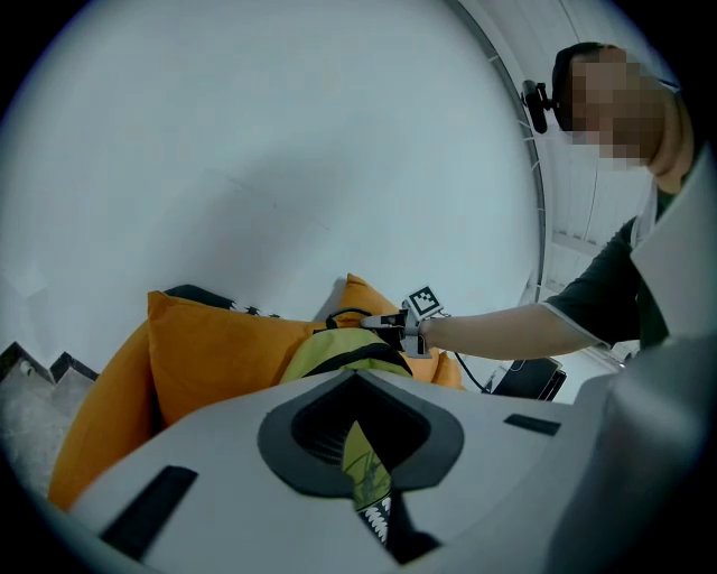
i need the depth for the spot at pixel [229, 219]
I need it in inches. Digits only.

12.6

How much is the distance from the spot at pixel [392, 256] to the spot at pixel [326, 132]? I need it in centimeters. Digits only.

43.0

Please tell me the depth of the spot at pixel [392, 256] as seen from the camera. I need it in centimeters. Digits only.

58.8

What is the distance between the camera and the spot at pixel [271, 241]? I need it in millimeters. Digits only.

390

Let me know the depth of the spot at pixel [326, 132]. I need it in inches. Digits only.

13.5

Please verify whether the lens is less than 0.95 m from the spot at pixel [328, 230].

Yes.

